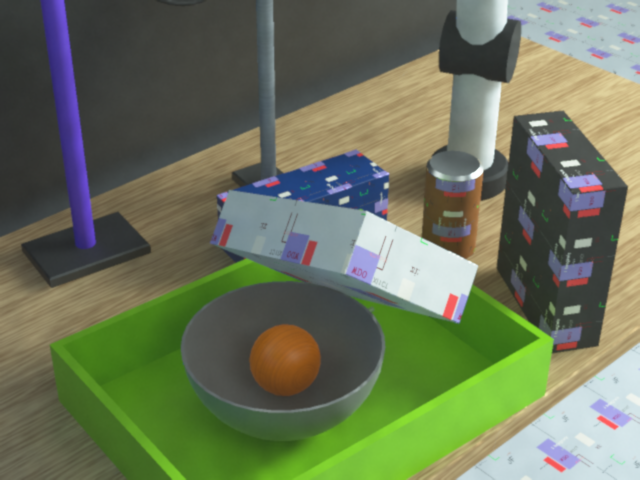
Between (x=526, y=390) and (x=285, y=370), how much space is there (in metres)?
0.245

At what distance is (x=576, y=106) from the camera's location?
170.0cm

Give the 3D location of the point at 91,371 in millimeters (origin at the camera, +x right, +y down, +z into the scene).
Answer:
(-233, 134, 1169)

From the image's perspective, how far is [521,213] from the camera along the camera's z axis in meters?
1.259

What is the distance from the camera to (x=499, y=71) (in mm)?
1379

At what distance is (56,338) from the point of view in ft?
4.112

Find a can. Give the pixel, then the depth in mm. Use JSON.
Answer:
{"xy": [452, 202], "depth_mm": 1318}

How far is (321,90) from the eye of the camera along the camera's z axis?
1755 mm

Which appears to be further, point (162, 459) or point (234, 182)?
point (234, 182)

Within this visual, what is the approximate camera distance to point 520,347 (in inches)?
46.10

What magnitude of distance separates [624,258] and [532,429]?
1079 millimetres

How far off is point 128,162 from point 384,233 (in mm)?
636

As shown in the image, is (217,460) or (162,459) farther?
(217,460)

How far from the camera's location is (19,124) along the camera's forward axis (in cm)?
140.2

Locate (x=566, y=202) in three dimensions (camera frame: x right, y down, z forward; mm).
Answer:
(245, -37, 1135)

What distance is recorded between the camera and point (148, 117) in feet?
5.050

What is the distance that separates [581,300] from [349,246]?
1.082 ft

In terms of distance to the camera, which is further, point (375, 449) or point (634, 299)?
point (634, 299)
